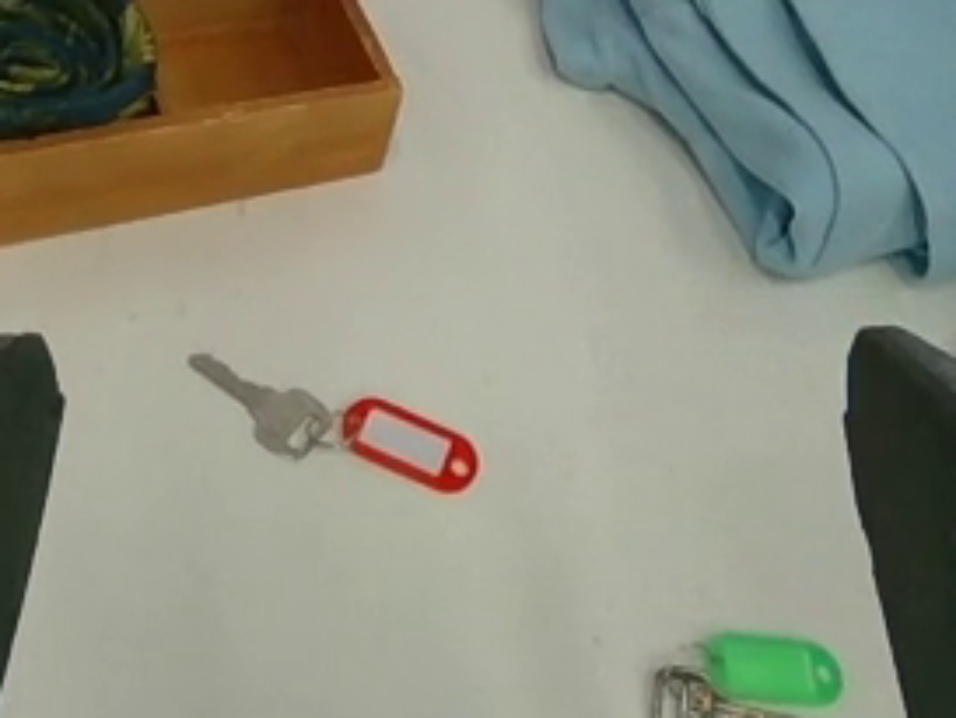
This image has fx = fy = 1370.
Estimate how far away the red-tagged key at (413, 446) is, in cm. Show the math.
Actual size ≈ 4.8 cm
Edge pixels: (343, 414), (473, 474)
Apparent size = √((473 − 343)² + (474 − 414)²) = 143 px
Depth = focal length × actual size ÷ apparent size = 1370 × 4.8 ÷ 143 = 46.0 cm
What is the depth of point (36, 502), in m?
0.14
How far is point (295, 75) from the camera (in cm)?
54.9
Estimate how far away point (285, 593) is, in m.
0.42
